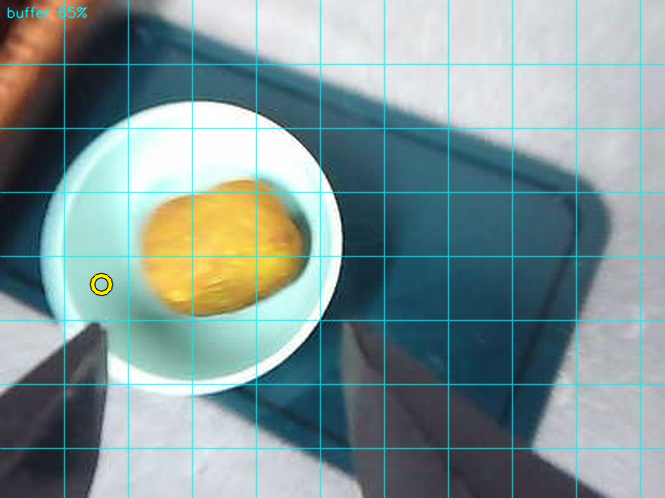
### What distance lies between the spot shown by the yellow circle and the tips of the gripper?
about 22.8 cm

